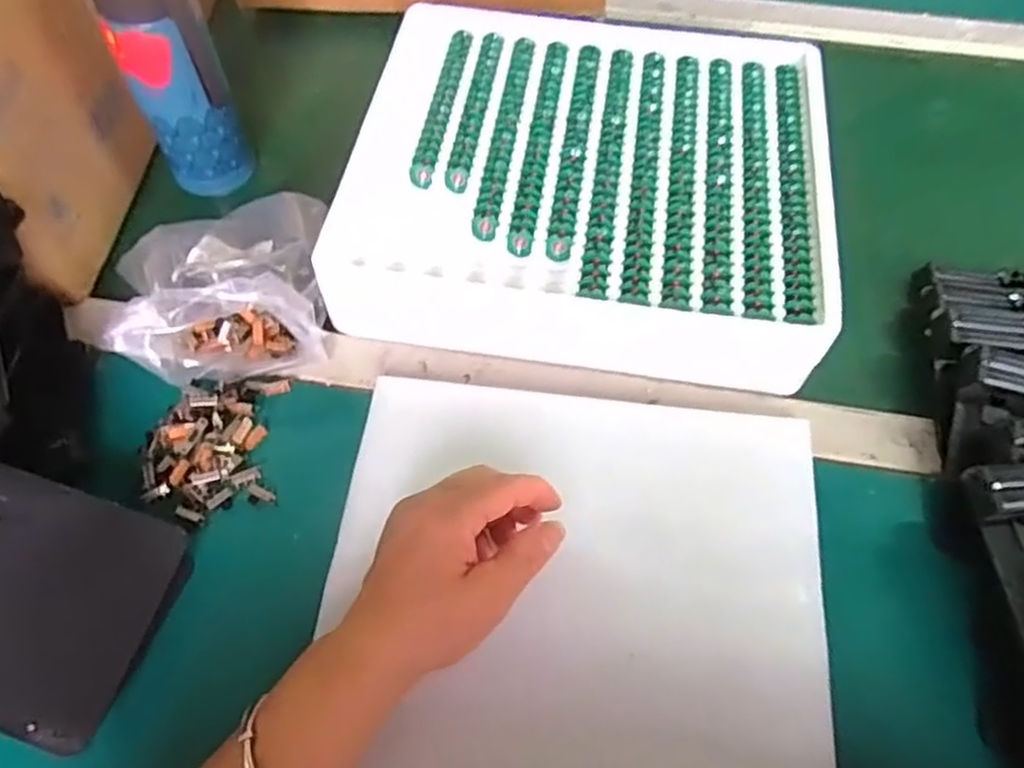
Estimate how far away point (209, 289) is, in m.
0.428
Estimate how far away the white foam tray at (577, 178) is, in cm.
50.6
